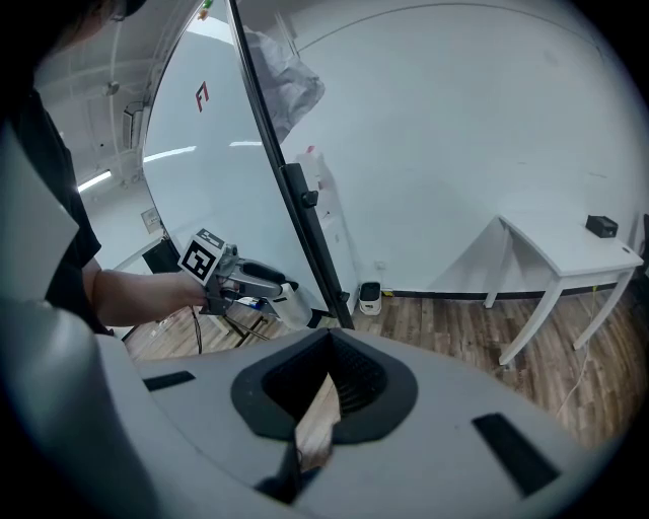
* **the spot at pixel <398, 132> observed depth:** 0.722 m
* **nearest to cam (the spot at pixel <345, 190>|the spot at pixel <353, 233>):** The spot at pixel <345, 190>
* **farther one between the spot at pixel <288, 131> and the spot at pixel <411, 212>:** The spot at pixel <411, 212>
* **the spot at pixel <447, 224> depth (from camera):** 0.875 m
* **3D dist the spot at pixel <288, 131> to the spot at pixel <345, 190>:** 0.914 m
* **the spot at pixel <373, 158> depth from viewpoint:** 0.865 m
